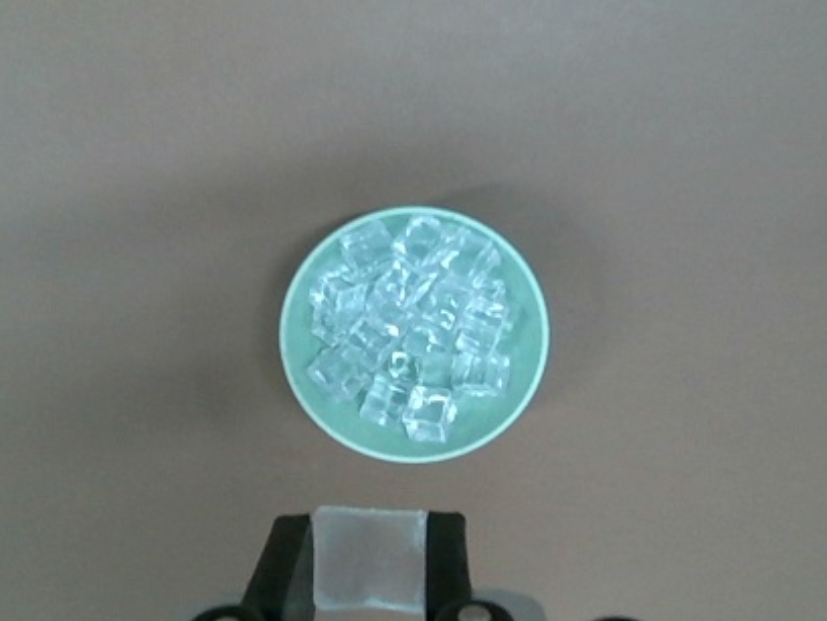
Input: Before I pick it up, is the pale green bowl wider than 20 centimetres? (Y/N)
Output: N
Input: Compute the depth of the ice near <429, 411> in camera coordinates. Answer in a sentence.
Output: Along the camera's viewing axis, the ice near <429, 411> is 41.5 centimetres out.
